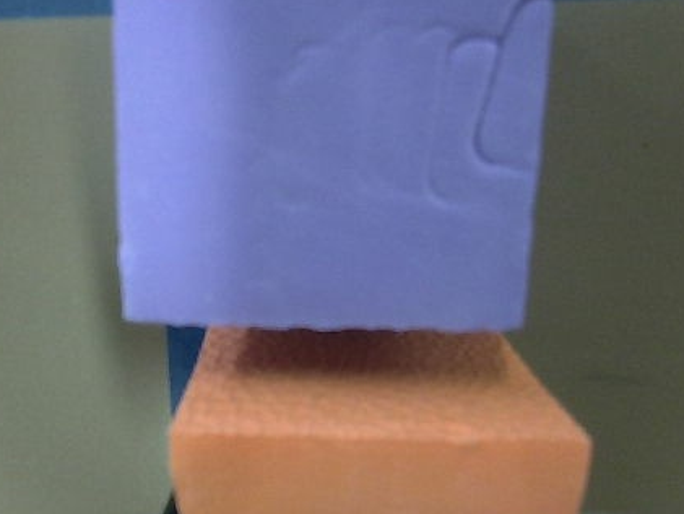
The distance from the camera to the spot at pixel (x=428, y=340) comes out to 130 mm.
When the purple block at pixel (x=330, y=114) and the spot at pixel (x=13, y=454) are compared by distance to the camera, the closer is the purple block at pixel (x=330, y=114).
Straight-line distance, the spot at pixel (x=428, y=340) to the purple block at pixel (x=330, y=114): 48 mm.
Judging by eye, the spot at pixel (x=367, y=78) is 99 mm from the camera.
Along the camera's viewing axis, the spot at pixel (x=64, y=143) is 163 mm out.
